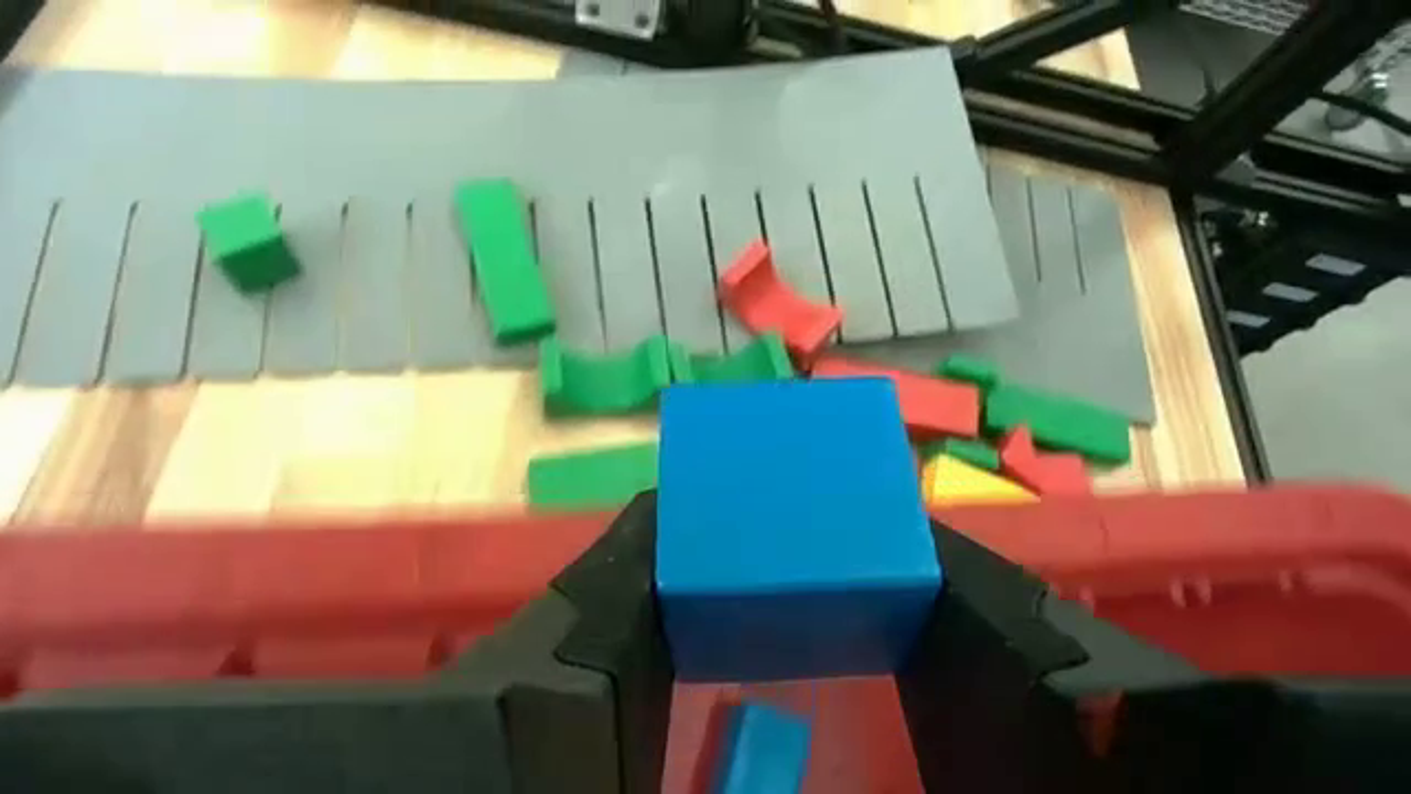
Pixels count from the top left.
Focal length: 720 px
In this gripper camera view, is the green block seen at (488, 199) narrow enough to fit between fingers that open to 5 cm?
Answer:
Yes.
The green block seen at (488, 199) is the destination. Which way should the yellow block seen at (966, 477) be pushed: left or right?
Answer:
left
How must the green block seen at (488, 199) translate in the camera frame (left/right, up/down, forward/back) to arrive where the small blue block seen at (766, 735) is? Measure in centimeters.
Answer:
14 to the right, 24 down and 10 back
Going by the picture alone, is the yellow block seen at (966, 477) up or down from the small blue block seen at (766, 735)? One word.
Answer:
up
